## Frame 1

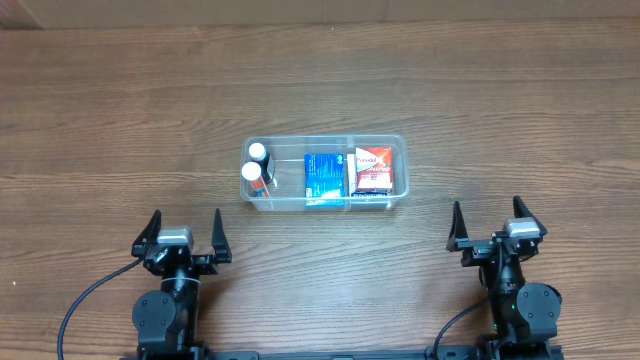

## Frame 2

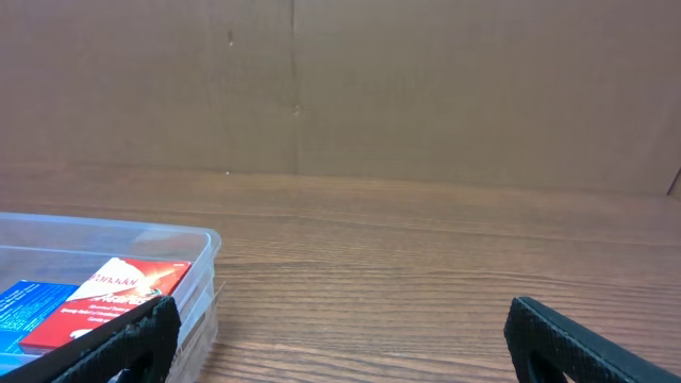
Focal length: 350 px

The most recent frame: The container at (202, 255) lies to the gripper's left.
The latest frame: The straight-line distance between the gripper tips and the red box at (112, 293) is 0.227 m.
